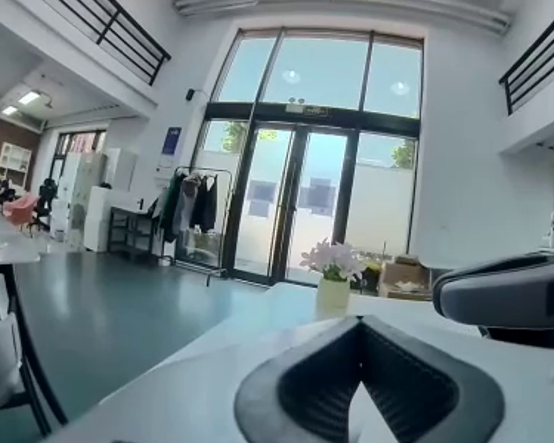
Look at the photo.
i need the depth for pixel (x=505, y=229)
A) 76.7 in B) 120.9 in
A

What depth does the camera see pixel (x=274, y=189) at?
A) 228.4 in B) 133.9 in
B

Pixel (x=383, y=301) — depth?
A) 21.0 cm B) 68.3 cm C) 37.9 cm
B

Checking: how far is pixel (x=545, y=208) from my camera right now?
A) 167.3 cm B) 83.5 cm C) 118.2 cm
A

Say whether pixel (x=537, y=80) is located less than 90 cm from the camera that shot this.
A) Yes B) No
B

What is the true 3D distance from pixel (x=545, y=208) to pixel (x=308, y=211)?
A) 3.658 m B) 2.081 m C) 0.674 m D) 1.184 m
A

